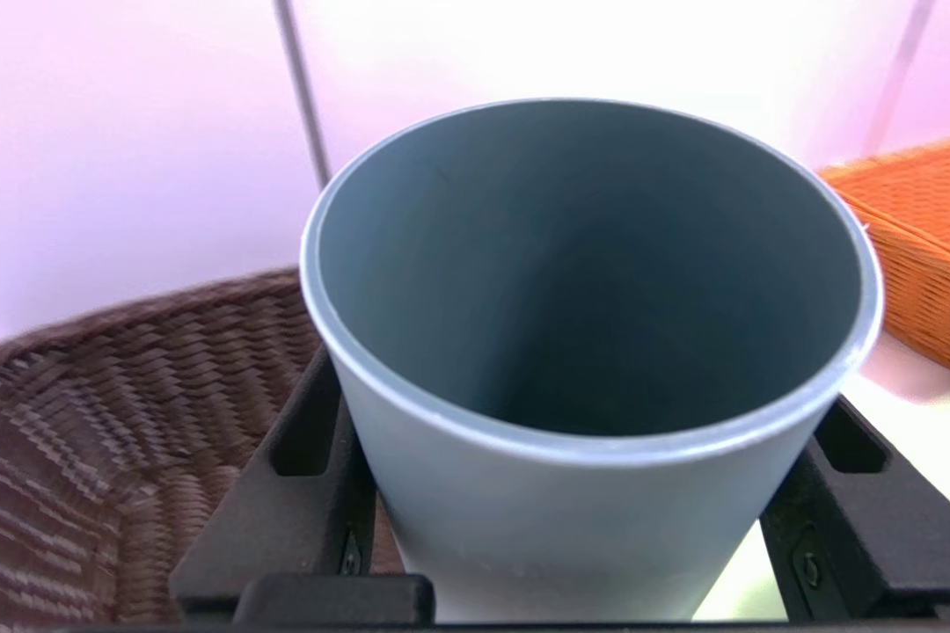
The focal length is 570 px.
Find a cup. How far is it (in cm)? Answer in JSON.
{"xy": [591, 282], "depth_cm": 12.1}
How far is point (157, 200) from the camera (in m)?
0.260
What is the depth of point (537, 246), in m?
0.117
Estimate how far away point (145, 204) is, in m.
0.259
